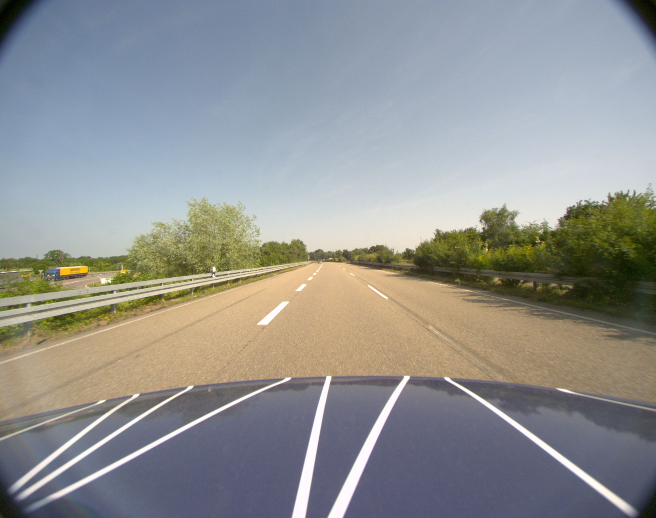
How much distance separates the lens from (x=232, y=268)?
17984mm

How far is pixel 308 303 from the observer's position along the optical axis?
8.67 metres

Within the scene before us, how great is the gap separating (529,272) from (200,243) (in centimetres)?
2003

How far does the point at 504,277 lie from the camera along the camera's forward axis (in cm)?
987

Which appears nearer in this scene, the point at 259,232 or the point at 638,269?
the point at 638,269

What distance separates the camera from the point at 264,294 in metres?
11.3

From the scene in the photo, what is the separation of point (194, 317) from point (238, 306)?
5.96 ft

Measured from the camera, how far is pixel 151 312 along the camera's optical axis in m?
8.38

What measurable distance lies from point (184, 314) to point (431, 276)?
1526 centimetres

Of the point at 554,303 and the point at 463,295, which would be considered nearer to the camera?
the point at 554,303

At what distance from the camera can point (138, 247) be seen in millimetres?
17201

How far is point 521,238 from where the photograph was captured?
39.7 m

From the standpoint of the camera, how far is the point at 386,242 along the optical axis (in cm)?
3272

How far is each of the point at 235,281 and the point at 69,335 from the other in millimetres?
10516

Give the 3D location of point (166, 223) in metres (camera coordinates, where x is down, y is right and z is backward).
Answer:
(-3.06, -13.24, -18.79)

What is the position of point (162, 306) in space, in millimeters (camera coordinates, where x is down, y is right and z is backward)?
(1750, -6558, -9043)

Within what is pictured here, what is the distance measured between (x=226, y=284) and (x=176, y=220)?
10188mm

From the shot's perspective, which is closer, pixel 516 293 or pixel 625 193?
pixel 516 293

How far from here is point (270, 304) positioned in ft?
28.6

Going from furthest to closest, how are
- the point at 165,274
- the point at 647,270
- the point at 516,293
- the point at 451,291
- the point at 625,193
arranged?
1. the point at 625,193
2. the point at 165,274
3. the point at 451,291
4. the point at 516,293
5. the point at 647,270

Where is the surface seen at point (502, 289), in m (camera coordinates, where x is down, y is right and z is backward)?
(1.23, 7.68, -10.24)

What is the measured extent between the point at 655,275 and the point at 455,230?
58.5 m

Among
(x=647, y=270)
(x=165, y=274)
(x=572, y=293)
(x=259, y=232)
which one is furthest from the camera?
(x=259, y=232)
